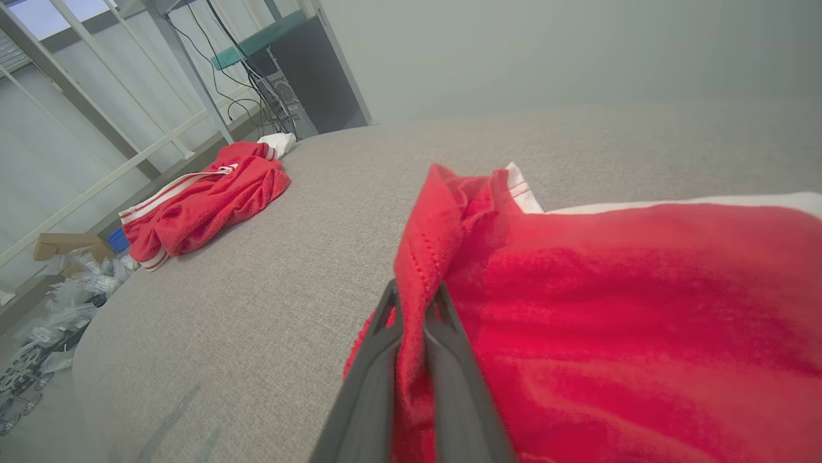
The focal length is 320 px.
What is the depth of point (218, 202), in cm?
33.9
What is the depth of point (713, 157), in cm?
18.4
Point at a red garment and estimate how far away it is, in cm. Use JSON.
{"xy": [212, 198], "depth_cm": 34.0}
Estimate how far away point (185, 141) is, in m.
2.03
